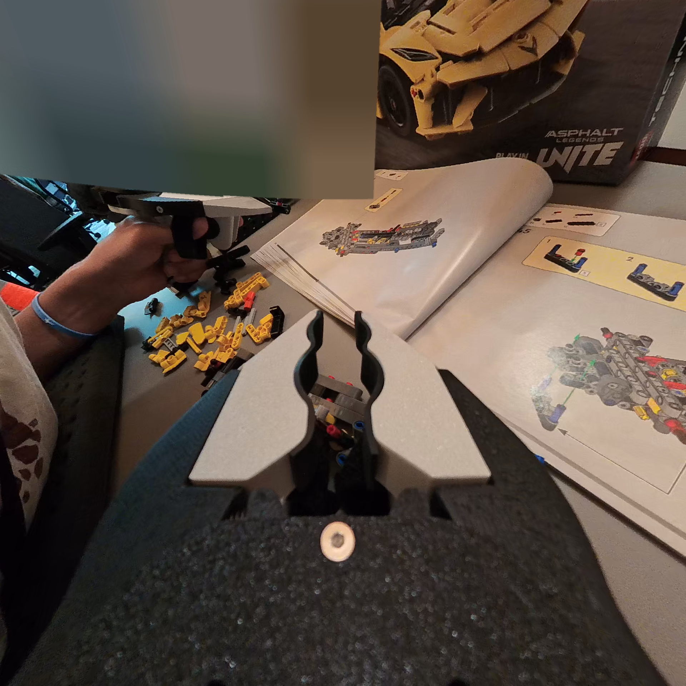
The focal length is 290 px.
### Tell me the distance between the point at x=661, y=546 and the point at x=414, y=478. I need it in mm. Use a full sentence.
The point at x=661, y=546 and the point at x=414, y=478 sit about 131 mm from each other.

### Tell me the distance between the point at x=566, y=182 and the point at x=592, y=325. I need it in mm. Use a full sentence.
The point at x=566, y=182 and the point at x=592, y=325 sit about 163 mm from each other.

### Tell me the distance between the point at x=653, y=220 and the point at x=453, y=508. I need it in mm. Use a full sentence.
The point at x=653, y=220 and the point at x=453, y=508 sit about 264 mm from each other.

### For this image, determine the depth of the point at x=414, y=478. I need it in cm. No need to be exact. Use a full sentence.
The camera sees the point at x=414, y=478 at a depth of 6 cm.

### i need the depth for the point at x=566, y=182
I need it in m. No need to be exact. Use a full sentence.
From where the picture was taken, the point at x=566, y=182 is about 0.25 m away.

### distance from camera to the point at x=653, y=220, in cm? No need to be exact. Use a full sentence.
From the viewpoint of this photo, the point at x=653, y=220 is 20 cm away.

